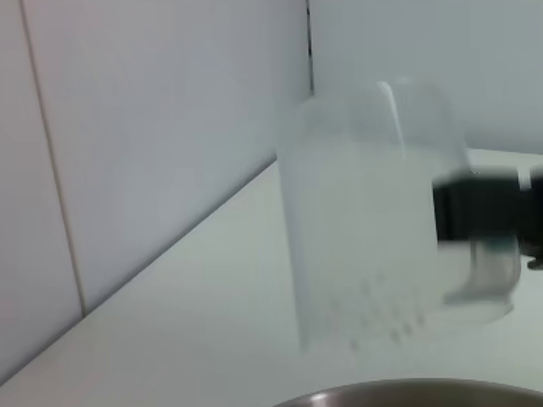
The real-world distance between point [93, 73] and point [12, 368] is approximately 20 centimetres.
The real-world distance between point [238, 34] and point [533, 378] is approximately 40 centimetres.
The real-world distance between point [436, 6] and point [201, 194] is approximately 29 centimetres.
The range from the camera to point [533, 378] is 50 centimetres.
